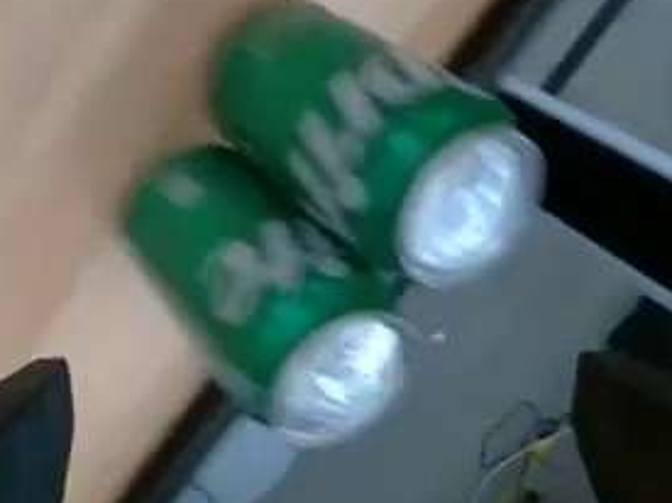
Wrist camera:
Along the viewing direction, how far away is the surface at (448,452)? 253.7 centimetres.
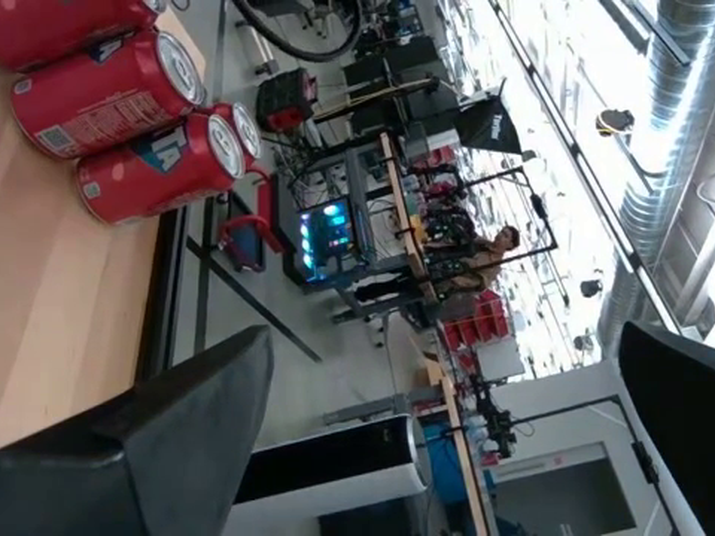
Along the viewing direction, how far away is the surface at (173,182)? 39.9 centimetres.
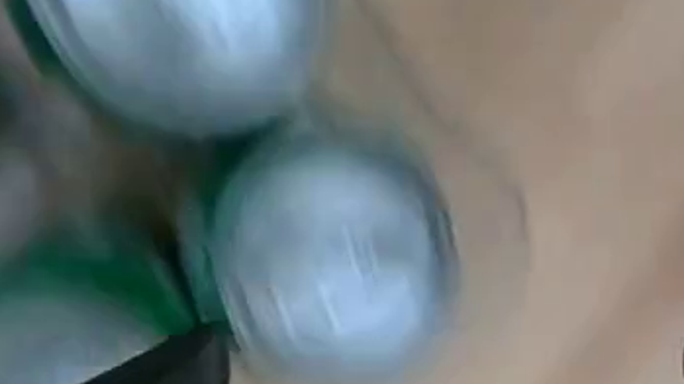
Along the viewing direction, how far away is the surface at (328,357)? 13.9 centimetres.
